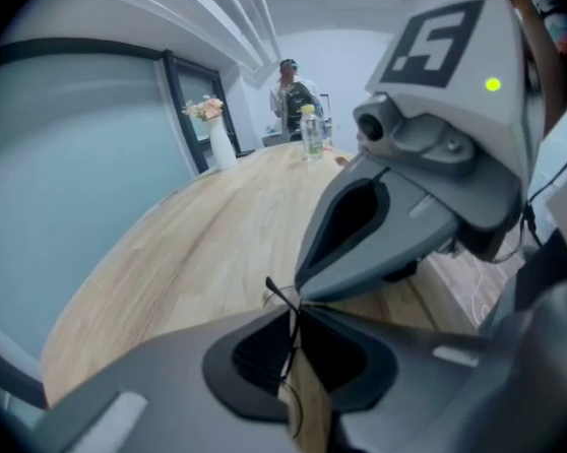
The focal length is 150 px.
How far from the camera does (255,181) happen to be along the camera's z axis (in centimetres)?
40.7

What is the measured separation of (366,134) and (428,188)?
61 mm

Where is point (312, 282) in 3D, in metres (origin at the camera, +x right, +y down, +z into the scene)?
(0.021, 0.041, 0.105)

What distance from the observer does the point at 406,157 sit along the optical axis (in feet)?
0.249

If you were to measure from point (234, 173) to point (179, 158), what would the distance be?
2.943 feet

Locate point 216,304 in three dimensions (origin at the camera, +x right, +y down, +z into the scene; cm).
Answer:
(-6.3, 7.2, 12.8)

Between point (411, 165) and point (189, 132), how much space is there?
150.9 cm

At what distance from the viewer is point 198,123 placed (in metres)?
1.319

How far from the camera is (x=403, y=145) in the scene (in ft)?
0.239

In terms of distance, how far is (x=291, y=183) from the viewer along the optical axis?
0.329 metres

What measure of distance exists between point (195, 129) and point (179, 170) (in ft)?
1.778

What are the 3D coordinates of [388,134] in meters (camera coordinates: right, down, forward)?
(0.068, -0.062, 0.080)

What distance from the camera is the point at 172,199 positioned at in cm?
53.2

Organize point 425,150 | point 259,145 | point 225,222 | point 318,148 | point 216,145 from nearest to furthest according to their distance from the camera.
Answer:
point 425,150
point 225,222
point 318,148
point 216,145
point 259,145

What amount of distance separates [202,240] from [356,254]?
8.56 inches

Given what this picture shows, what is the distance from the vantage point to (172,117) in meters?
0.953

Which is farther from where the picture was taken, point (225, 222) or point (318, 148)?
point (318, 148)

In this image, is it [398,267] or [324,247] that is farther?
[324,247]

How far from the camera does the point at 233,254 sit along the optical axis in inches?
7.09

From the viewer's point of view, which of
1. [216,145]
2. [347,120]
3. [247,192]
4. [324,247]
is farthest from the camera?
[347,120]

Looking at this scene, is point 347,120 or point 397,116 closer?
point 397,116

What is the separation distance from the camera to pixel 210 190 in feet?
1.485

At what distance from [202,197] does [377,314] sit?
1.536 ft
